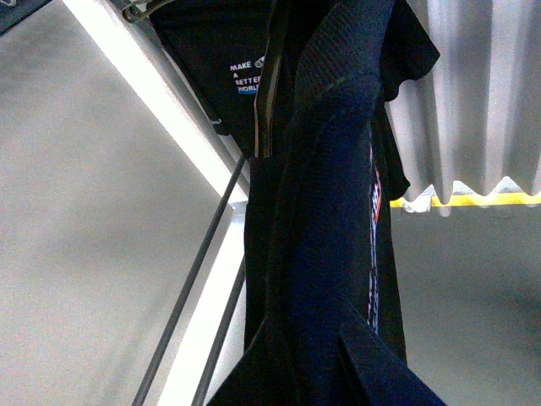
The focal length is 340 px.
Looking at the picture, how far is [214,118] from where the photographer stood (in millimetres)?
1082

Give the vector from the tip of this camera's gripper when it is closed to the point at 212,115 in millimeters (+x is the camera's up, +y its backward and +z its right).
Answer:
(312, -969, -193)

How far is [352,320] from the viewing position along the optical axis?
0.232ft

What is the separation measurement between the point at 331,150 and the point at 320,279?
2.6 cm

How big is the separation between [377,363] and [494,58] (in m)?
1.097

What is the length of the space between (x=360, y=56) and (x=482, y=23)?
1.026m

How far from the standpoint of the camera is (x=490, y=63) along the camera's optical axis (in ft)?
2.969

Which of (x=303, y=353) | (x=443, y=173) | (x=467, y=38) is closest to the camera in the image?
(x=303, y=353)

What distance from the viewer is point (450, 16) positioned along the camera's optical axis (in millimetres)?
852

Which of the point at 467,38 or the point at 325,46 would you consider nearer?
the point at 325,46

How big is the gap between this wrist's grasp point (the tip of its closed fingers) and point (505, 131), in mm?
1237

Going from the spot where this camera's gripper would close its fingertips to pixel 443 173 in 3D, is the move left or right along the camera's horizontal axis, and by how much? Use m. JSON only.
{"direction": "right", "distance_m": 0.657}

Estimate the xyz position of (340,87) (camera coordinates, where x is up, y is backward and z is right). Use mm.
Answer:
(25, -69, 14)

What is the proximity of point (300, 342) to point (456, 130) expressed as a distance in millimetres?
1261

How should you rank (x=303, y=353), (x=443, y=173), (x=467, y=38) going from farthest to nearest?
(x=443, y=173)
(x=467, y=38)
(x=303, y=353)

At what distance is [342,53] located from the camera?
7.2 centimetres

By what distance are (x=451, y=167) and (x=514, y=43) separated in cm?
48.7

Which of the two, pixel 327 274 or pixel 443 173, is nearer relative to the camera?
pixel 327 274

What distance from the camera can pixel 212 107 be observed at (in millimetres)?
1038

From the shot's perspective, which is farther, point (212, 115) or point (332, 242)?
point (212, 115)

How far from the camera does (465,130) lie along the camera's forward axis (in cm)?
110.7

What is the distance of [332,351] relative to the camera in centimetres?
6.9

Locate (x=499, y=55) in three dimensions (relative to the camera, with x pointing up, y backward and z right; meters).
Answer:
(0.404, -0.886, 0.607)

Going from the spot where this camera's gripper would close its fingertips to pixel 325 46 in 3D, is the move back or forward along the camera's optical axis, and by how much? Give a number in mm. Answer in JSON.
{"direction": "back", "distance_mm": 28}

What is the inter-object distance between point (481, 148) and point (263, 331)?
1.293m

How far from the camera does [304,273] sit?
0.068 m

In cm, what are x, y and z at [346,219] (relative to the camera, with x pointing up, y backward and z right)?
(-0.2, -7.0, 1.6)
